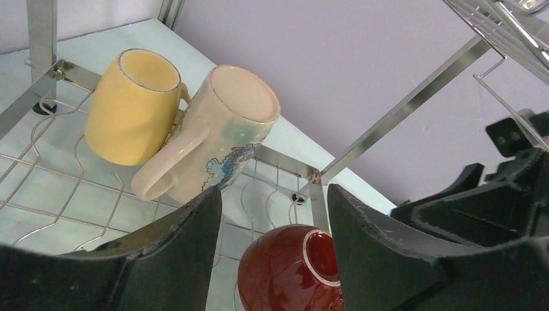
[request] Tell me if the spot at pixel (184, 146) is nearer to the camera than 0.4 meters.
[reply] Yes
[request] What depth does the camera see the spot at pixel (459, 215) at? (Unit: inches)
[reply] 9.4 inches
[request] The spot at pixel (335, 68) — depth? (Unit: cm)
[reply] 59.0 centimeters
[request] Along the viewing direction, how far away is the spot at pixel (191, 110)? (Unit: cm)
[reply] 26.1 centimeters
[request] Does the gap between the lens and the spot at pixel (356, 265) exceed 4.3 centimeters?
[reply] Yes
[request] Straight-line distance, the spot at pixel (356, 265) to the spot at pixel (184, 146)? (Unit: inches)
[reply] 7.7 inches
